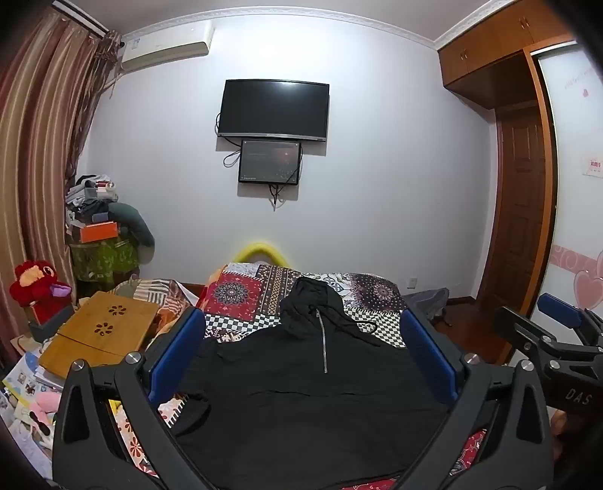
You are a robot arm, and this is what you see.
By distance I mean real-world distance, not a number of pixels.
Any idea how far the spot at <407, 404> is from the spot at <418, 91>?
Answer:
2.0 m
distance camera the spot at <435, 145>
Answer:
1.5 m
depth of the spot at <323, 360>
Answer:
0.5 m
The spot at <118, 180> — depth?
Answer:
1.3 m
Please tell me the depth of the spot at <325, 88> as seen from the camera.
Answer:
1.3 m
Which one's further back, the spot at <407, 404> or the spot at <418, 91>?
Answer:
The spot at <418, 91>
